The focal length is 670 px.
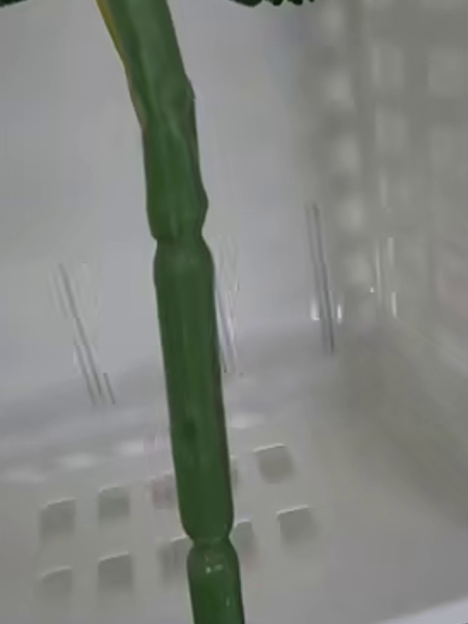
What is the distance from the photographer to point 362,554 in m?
0.255

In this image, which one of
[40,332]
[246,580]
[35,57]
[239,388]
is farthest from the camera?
[239,388]

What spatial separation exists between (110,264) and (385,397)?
5.35 inches

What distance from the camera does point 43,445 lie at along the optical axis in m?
0.301

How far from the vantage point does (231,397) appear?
1.007 feet

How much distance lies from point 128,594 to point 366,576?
0.298 ft

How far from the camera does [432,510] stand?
26.4 cm

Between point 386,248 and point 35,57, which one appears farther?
point 386,248

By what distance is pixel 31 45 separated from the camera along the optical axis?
232 millimetres

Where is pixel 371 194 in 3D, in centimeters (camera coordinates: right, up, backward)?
(5.5, 4.7, -26.9)

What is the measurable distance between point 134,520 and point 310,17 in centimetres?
21.2

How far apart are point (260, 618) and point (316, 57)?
207 mm

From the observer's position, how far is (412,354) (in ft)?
0.923

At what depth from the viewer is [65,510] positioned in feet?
0.975

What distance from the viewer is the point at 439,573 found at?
24.3 cm

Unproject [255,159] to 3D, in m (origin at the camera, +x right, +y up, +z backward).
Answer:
(0.008, 0.059, -0.263)

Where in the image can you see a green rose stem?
(180, 284)

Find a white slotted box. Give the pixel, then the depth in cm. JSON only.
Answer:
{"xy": [426, 284], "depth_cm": 25.4}
